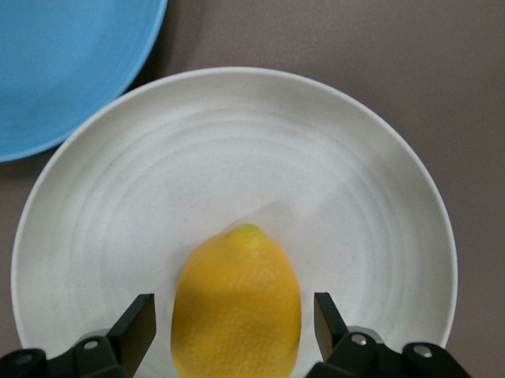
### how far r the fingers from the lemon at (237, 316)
3.6 centimeters

